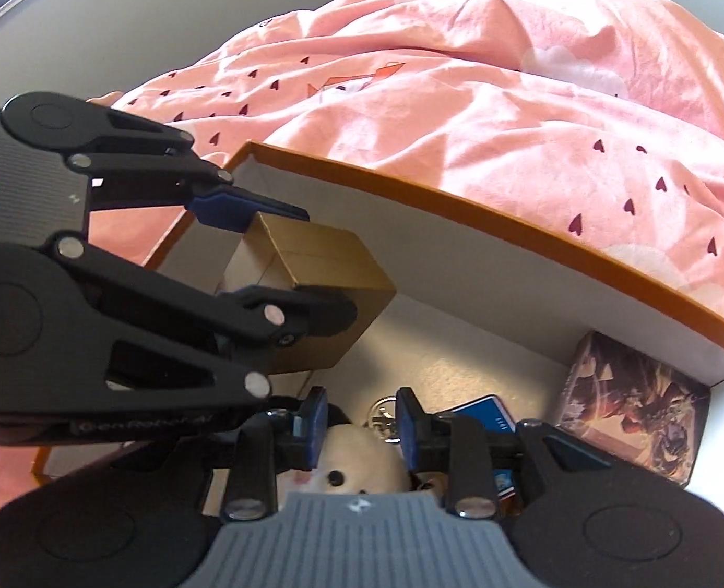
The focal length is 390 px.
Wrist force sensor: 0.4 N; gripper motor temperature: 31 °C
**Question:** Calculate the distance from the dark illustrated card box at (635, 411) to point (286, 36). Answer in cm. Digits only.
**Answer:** 59

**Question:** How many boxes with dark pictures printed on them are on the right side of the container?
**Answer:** There is one box with dark pictures on it.

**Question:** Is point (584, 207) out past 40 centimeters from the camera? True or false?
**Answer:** false

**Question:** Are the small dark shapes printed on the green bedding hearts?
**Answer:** They look like hearts, but the bedding is pink, not green.

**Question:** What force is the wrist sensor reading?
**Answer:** The wrist force sensor reads 0.4 N.

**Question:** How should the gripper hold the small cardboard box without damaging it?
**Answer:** Grip it gently on two opposite sides so the cardboard doesn't get crushed.

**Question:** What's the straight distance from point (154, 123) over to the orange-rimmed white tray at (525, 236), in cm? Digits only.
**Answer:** 16

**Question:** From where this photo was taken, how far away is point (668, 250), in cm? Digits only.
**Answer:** 21

